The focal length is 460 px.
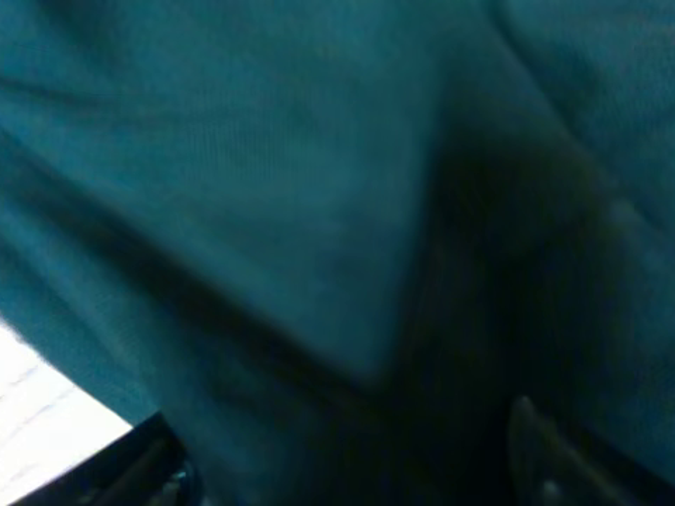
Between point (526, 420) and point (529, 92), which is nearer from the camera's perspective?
point (526, 420)

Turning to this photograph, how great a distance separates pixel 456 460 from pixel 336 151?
82 mm

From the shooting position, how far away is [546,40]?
4.09 inches

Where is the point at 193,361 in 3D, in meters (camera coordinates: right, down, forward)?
(-0.034, 0.026, 0.110)

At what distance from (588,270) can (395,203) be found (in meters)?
0.049

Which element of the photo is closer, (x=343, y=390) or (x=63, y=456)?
(x=343, y=390)

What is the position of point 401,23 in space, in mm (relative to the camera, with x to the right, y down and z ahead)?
(16, -56, 110)

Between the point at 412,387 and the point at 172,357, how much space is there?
0.059 metres

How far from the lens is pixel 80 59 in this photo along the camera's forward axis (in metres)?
0.122

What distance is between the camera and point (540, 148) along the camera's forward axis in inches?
4.20

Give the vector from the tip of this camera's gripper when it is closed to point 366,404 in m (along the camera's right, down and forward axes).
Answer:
(0.003, 0.003, 0.019)

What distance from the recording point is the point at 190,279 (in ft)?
0.396

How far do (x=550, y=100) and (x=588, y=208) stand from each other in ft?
0.091

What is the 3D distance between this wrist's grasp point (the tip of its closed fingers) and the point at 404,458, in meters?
0.026

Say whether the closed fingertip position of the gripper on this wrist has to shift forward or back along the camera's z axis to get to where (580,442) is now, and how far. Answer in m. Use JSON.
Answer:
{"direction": "back", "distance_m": 0.027}

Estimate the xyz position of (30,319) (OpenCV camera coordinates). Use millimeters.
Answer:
(-87, 19, 133)

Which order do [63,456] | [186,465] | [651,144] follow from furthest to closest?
[63,456]
[651,144]
[186,465]

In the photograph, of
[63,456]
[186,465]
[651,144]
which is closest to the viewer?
[186,465]

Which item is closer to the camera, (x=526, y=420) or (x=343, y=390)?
(x=526, y=420)

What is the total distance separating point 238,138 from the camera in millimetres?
118

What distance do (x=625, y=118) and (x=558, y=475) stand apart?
3.21 inches

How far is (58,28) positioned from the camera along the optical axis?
123 millimetres

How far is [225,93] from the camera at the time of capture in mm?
117

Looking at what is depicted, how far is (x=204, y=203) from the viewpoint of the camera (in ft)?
0.394

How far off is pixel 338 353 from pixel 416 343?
0.79 inches

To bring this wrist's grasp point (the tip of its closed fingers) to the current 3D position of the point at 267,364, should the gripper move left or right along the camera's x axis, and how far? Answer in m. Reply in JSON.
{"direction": "left", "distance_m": 0.022}

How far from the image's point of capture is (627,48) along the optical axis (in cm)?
10.2
